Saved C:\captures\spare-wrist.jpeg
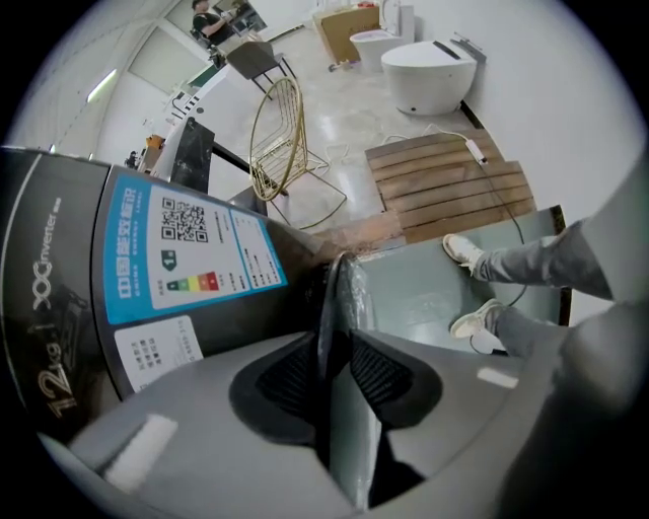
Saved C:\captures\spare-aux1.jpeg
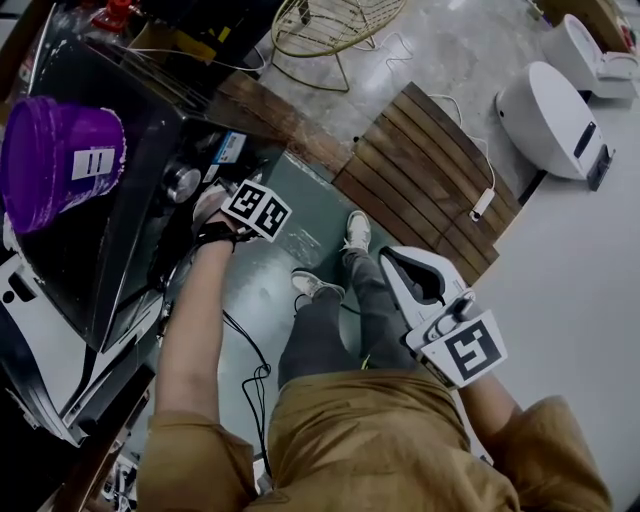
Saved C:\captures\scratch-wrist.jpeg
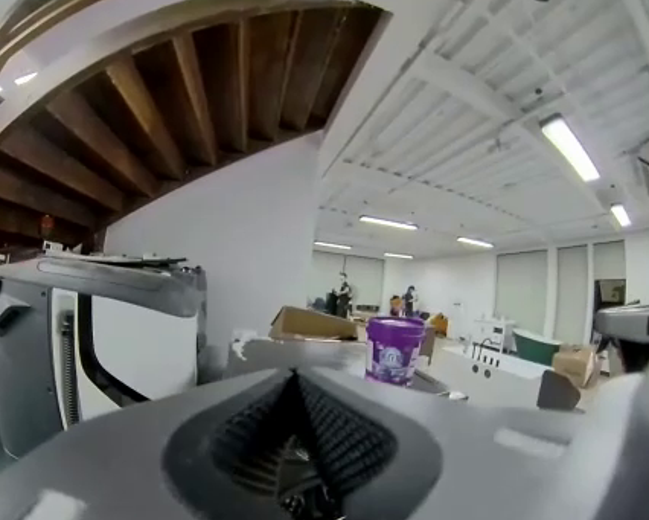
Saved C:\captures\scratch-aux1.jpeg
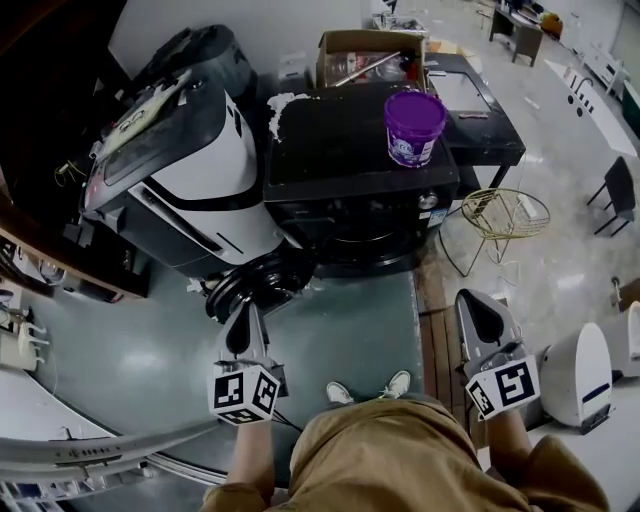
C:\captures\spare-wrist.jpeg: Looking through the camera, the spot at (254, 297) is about 8.9 centimetres away.
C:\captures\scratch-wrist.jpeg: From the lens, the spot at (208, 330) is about 159.8 centimetres away.
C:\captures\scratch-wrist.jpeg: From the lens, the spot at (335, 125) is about 170.8 centimetres away.
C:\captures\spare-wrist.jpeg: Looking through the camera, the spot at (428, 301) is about 56.3 centimetres away.
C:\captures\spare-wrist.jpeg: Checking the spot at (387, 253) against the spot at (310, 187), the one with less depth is the spot at (387, 253).
